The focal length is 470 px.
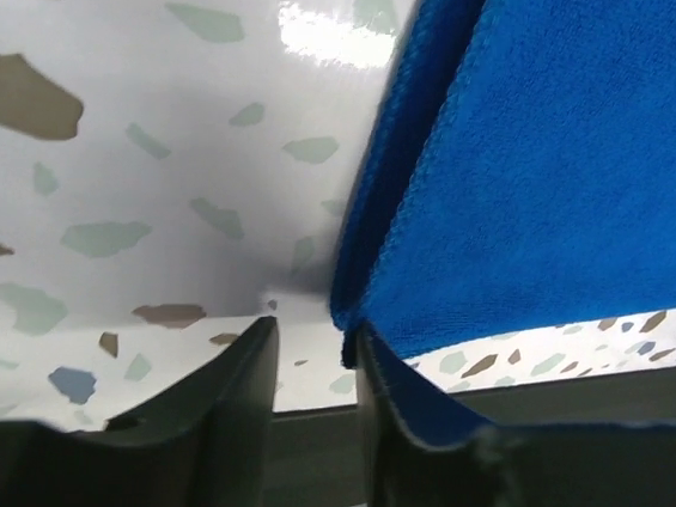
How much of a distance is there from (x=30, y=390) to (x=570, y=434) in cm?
16.7

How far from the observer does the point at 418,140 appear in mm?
124

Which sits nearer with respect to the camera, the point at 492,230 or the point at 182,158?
the point at 182,158

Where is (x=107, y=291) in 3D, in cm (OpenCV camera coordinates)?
(-6.5, 1.1, 13.2)

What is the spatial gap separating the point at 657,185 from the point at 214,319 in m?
0.162

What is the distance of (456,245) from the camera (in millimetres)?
153

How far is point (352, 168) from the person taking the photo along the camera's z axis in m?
0.127

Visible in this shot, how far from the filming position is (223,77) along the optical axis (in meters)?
0.101

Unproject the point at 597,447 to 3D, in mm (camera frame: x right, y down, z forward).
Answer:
(18, 14, 32)

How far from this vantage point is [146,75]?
0.316 ft

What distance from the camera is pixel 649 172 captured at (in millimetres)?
159

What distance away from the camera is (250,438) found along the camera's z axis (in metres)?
0.096

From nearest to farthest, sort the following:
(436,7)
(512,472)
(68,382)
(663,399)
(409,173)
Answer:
(512,472)
(436,7)
(409,173)
(68,382)
(663,399)

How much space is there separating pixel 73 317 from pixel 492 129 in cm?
13.0

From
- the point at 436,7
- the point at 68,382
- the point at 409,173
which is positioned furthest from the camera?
the point at 68,382

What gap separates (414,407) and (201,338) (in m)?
0.098

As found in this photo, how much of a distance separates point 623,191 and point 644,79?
1.72 inches

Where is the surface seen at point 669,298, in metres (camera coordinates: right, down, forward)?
(0.164, 0.022, 0.227)

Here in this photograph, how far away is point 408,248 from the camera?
145 millimetres

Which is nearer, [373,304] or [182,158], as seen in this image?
[182,158]

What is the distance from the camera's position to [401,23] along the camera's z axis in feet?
0.342

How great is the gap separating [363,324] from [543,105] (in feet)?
0.263

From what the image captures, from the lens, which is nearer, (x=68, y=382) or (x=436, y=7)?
(x=436, y=7)
